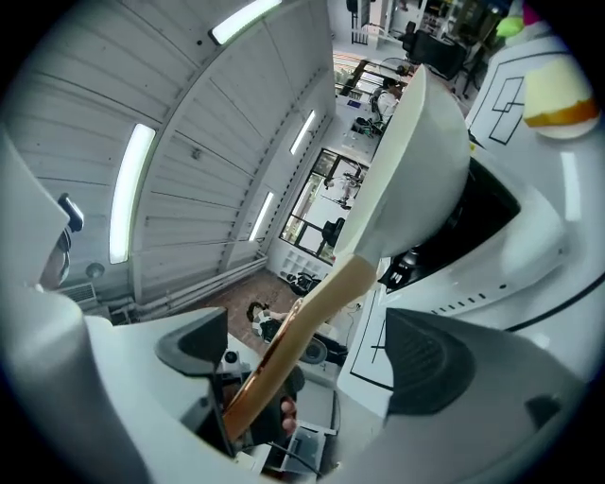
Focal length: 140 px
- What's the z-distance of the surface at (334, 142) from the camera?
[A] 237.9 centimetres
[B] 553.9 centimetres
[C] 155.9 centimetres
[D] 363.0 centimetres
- D
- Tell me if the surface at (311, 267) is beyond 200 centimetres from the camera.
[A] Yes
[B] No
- A
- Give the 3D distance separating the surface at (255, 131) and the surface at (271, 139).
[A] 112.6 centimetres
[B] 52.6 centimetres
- B
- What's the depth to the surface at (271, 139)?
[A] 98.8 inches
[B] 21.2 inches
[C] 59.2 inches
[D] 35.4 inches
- A
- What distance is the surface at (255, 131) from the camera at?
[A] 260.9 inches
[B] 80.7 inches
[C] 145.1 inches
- B
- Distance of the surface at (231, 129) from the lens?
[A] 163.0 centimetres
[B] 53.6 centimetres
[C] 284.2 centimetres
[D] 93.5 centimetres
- A
